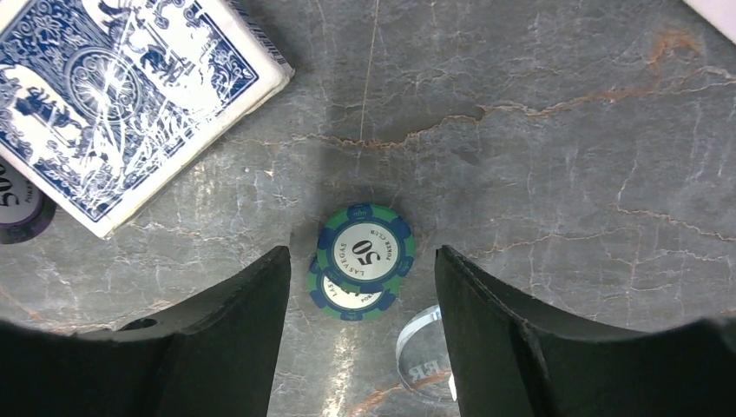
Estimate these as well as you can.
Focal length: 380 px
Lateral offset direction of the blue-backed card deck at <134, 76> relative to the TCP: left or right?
To grasp the blue-backed card deck at <134, 76>, the jaws have to slide left.

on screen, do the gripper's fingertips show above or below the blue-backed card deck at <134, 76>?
In the 2D image, the gripper's fingertips are below the blue-backed card deck at <134, 76>.

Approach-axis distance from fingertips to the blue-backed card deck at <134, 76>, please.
Only counting the approach direction, the blue-backed card deck at <134, 76> is forward of the fingertip plane by 0.8 in.

